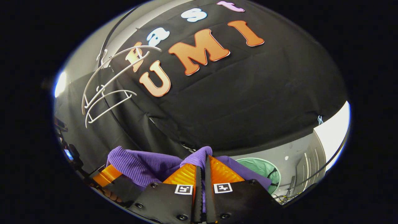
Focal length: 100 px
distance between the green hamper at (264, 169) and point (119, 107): 53.9 inches
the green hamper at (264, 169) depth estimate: 17.5 inches
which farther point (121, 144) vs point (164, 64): Point (121, 144)
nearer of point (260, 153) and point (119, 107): Point (119, 107)
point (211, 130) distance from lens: 38.7 inches
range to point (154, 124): 40.0 inches
